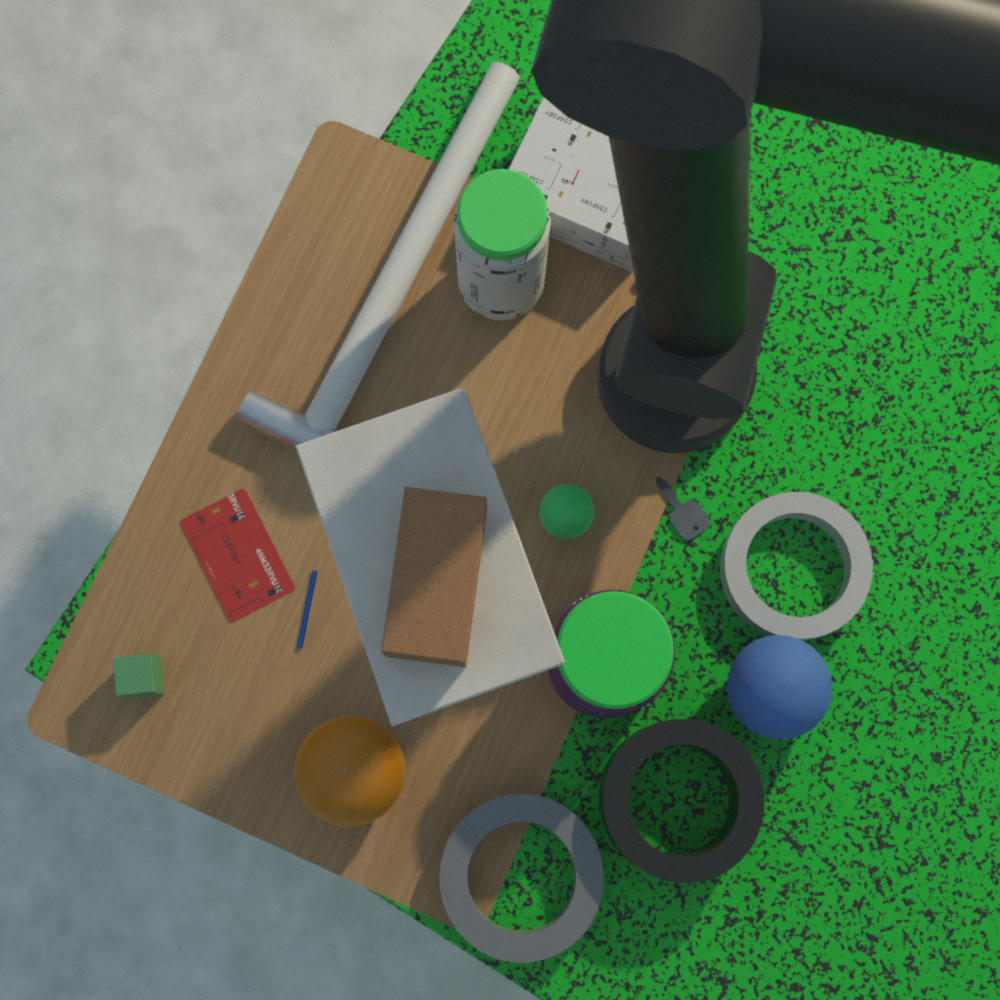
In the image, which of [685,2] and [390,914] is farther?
[390,914]

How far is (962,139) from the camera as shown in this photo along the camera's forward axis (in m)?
0.626

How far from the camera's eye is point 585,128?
113.3 centimetres

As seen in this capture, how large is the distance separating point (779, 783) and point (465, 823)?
0.748 feet

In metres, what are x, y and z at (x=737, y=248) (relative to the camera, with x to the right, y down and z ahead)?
(0.129, -0.136, 0.830)

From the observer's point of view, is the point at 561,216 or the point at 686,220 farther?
the point at 561,216

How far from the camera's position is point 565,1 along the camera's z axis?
587 mm

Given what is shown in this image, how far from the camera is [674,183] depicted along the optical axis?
2.344 feet

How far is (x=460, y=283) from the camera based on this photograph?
3.709 ft

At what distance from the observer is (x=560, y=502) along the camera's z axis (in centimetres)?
109.5

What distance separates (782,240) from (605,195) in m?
0.149

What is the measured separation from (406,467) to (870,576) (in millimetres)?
401

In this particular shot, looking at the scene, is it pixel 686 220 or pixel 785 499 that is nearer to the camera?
pixel 686 220

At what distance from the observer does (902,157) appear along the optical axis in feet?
3.883

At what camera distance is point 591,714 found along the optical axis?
3.515 ft

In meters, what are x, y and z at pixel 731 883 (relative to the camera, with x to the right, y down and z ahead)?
(0.164, 0.272, 1.088)

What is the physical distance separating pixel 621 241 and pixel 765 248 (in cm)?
12.6
